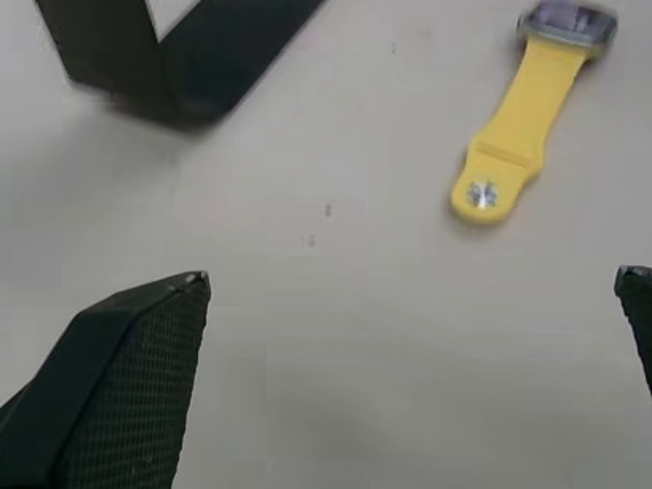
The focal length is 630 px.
**Question:** how far away is point <437, 206> from the camera in this shot
Say it as you would aloud.
**Answer:** Twenty-two centimetres

**Question:** Calculate the distance from point <491, 227> to point <187, 360>. Say it as you would aloud.
**Answer:** Fourteen centimetres

**Question:** please estimate depth for point <491, 227>
Say it as you would aloud.
**Answer:** Twenty-one centimetres

**Question:** What's the spatial distance between point <98, 320> and point <130, 299>? Say it as you would aloud.
**Answer:** One centimetre

**Question:** point <130, 299> vs point <75, 130>, which is further away
**Answer:** Point <75, 130>

